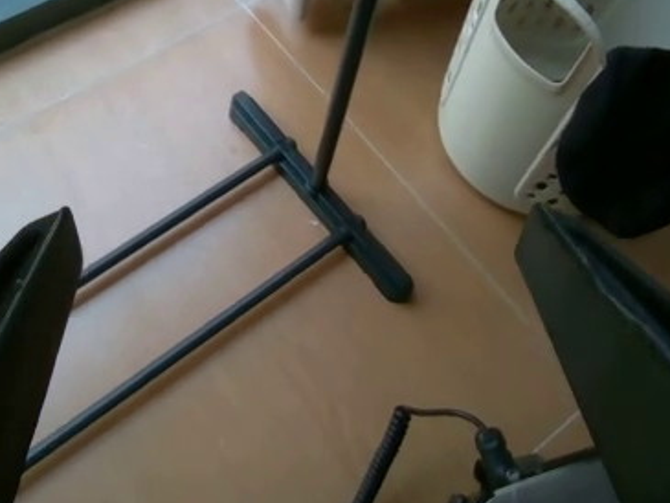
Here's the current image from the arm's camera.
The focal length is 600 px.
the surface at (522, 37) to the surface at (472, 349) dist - 21.1in
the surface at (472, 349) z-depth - 34.3in
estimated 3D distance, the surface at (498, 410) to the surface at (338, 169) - 16.4in
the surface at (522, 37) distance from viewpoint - 41.2in
